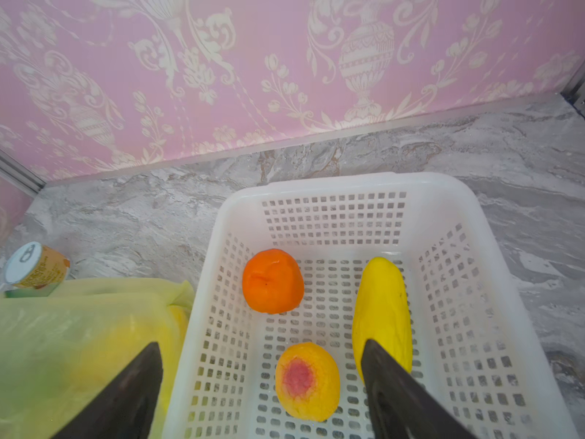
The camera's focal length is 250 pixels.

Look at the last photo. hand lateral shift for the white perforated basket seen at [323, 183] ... Right: 8 cm
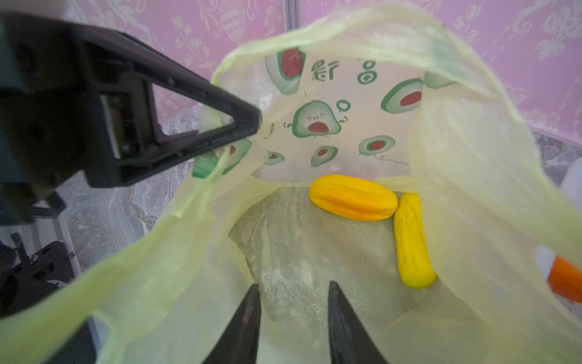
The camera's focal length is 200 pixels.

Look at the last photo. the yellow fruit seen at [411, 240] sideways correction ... Right: 15 cm
